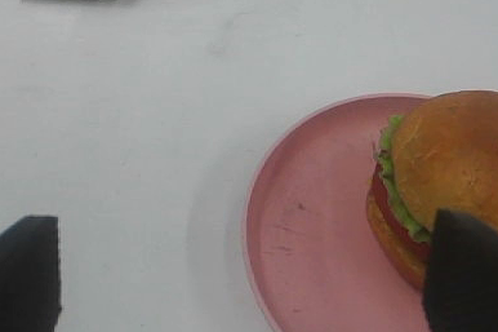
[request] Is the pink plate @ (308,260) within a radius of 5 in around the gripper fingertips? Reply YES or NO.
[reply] NO
